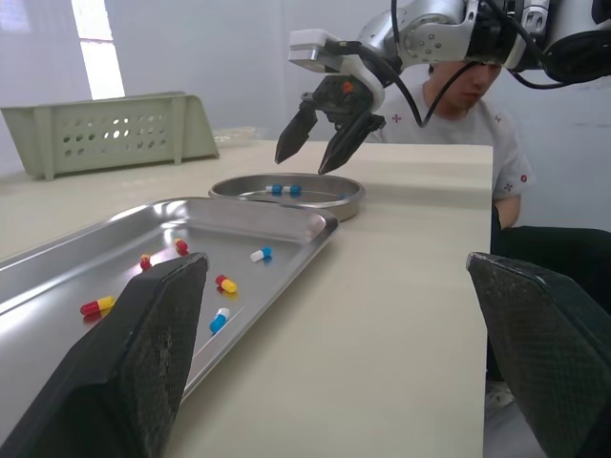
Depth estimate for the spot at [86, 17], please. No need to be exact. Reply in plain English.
In this image, the depth of the spot at [86, 17] is roughly 0.90 m.
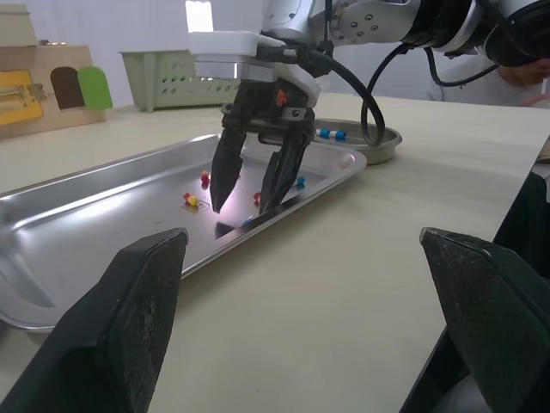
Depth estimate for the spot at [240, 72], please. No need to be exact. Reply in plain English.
In this image, the depth of the spot at [240, 72] is roughly 0.21 m.
